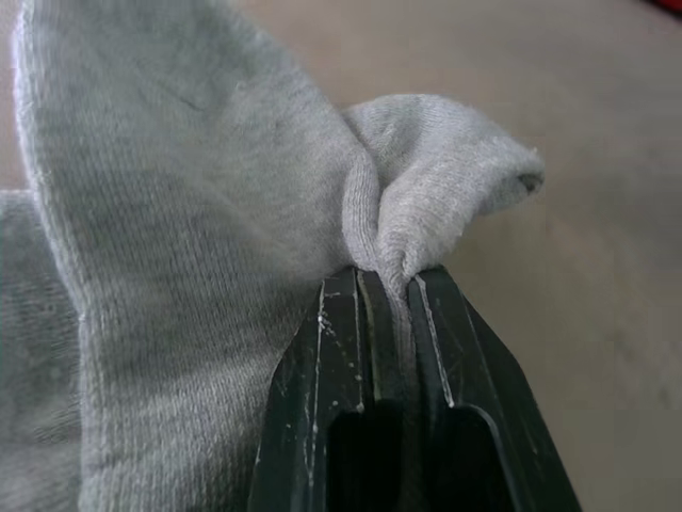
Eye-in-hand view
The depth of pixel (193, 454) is 63 mm.
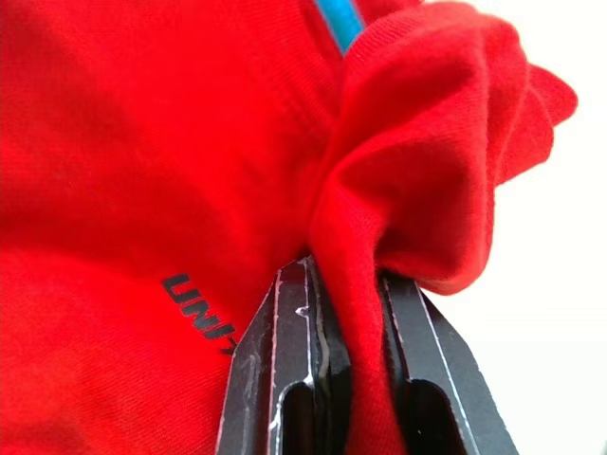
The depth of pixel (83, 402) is 78 mm.
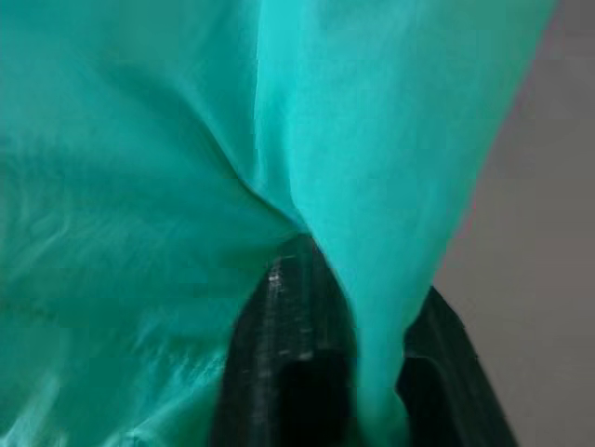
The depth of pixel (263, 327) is 62 mm.
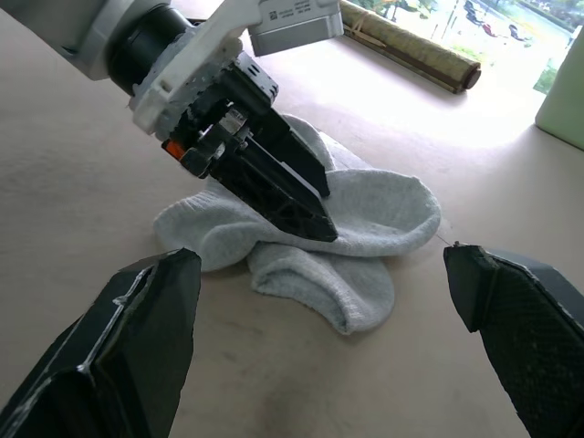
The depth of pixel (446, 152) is 311 mm.
